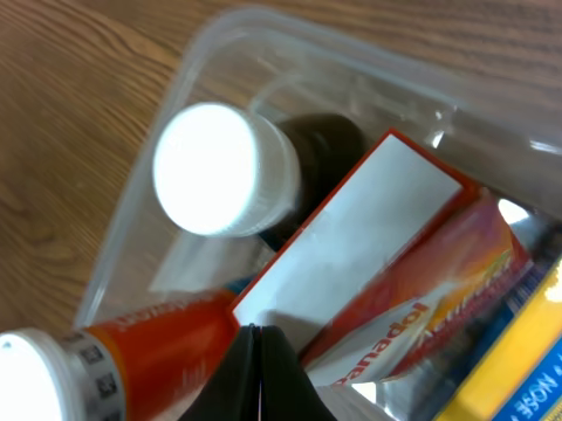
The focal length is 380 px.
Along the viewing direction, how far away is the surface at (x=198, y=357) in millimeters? around 103 millimeters
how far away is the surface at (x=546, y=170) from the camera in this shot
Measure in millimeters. around 155 millimeters
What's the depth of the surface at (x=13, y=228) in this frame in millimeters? around 292 millimeters
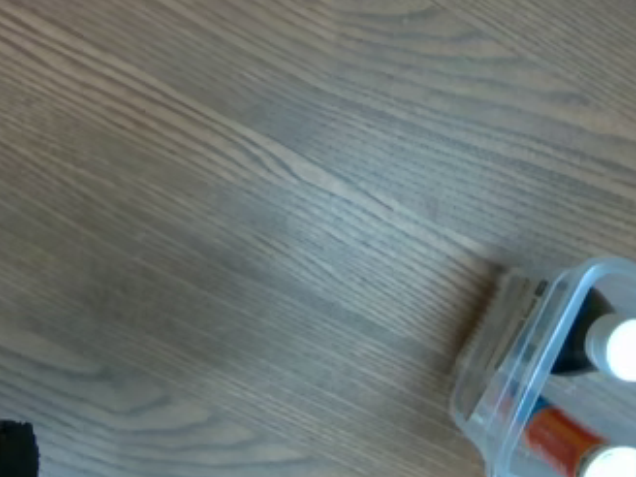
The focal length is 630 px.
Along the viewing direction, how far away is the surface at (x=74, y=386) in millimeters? around 361 millimeters
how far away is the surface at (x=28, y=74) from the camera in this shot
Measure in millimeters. around 350 millimeters
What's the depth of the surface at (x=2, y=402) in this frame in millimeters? around 356 millimeters
